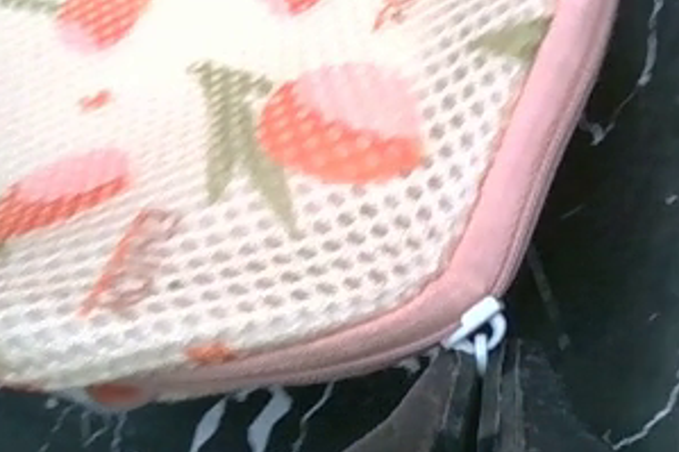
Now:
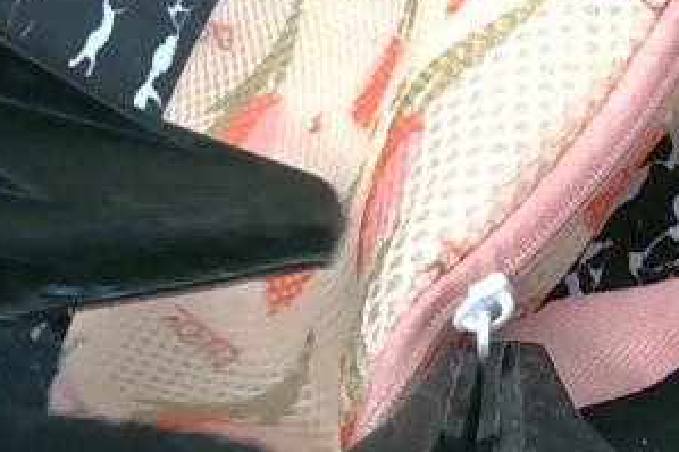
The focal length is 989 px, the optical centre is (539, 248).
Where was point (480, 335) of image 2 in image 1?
moved
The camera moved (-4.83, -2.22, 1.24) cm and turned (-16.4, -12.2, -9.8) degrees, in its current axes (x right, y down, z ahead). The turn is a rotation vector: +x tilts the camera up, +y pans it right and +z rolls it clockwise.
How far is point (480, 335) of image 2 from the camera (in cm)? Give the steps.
In image 1: it moved, so can't triangulate
Depth ≈ 13.9 cm
